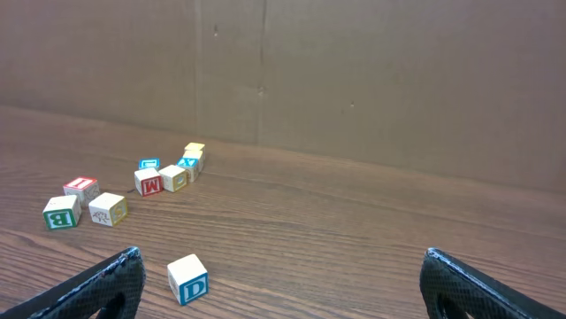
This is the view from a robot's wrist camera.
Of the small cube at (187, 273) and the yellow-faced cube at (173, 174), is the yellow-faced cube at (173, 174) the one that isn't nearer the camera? yes
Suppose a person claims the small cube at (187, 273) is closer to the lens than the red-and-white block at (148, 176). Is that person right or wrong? right
